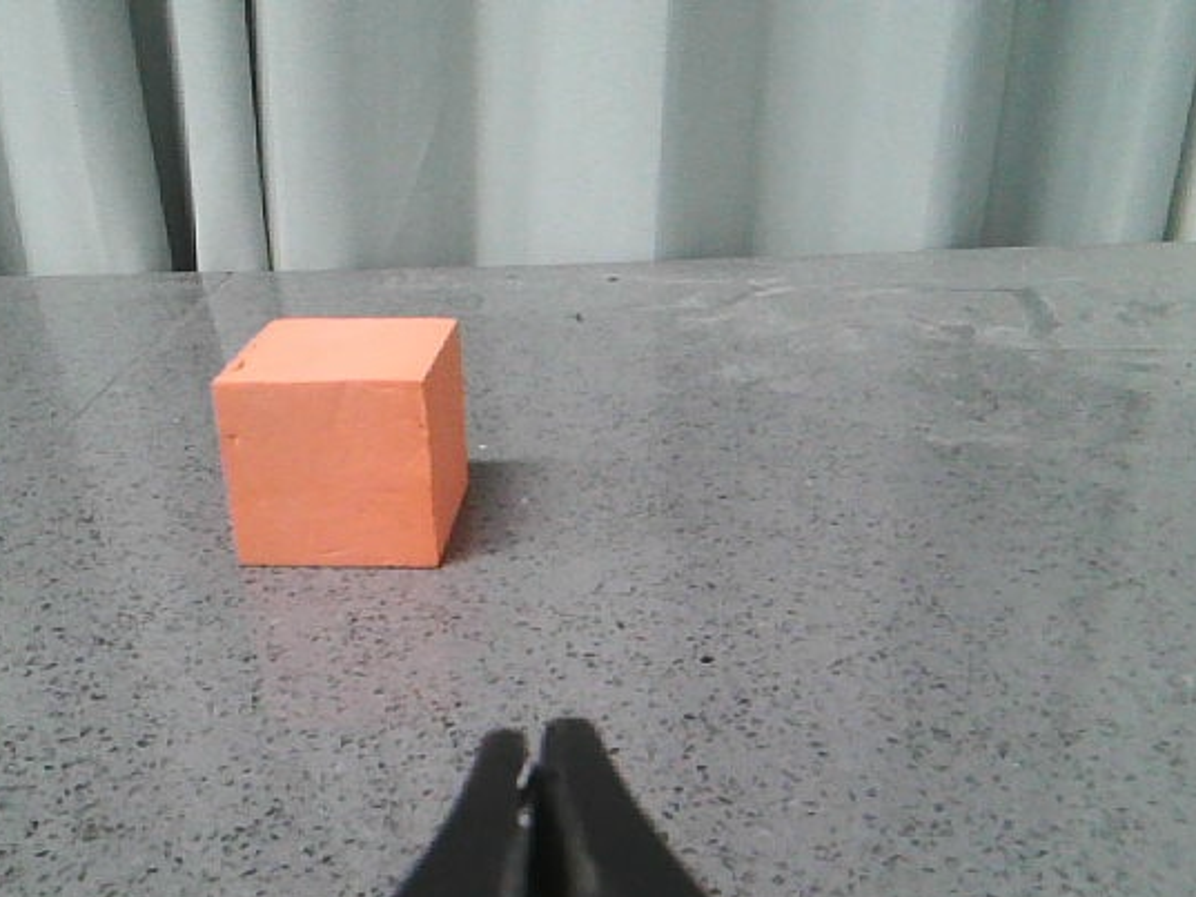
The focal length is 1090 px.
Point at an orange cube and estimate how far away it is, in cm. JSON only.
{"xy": [341, 441], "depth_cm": 31.0}
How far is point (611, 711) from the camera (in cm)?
26.3
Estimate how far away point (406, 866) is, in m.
0.220
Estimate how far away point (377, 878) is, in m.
0.218
